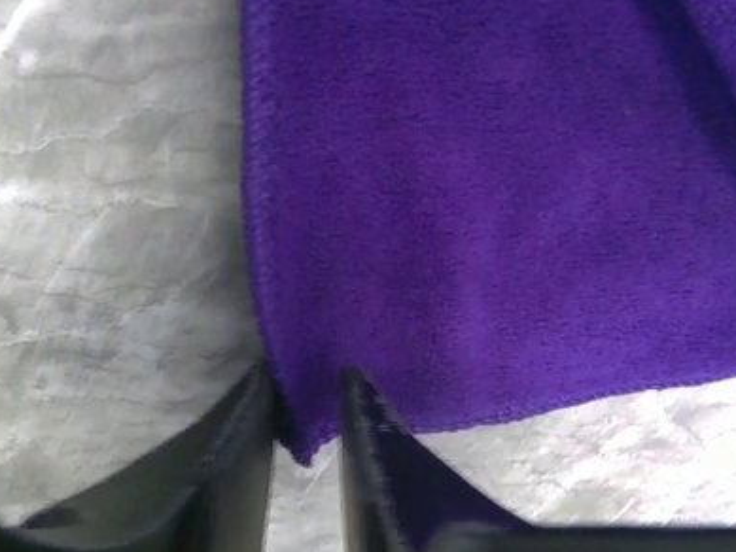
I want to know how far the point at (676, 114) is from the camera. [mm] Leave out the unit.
151
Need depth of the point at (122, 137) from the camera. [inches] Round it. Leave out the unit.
5
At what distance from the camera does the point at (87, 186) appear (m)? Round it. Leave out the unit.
0.12
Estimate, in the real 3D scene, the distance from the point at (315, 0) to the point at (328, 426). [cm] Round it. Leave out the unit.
8
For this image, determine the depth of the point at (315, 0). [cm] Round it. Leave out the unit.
12
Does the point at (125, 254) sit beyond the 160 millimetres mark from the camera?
No
